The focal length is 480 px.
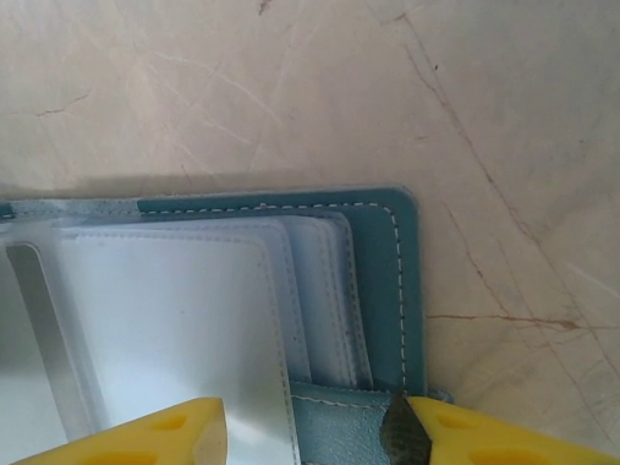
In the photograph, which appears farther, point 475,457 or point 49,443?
point 49,443

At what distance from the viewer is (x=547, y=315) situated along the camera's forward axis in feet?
0.270

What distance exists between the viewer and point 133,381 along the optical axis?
11.0 cm

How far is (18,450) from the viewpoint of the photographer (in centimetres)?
13.6

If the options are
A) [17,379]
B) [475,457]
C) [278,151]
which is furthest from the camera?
[17,379]

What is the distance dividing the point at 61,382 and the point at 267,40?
0.098 meters

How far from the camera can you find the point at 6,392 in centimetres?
12.9

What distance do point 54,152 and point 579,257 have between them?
11.2 cm

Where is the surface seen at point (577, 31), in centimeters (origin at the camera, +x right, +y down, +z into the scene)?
(3.8, -2.9, 6.9)

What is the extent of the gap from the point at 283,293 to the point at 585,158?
0.178 ft

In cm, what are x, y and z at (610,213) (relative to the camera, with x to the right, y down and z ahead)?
(4.6, -0.3, 7.4)

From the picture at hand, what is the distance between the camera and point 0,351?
0.411 feet

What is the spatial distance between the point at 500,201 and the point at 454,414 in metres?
0.036

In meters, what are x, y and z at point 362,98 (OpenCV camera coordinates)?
(0.009, -0.023, 0.083)

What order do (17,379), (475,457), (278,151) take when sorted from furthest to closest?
1. (17,379)
2. (278,151)
3. (475,457)

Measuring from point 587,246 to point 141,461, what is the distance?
0.249 ft

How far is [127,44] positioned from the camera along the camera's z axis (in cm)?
9.6

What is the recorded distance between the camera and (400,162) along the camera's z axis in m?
0.084

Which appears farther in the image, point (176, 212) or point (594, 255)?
point (176, 212)

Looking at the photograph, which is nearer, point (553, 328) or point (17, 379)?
point (553, 328)

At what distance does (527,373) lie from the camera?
87 millimetres

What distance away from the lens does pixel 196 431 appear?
0.074 m
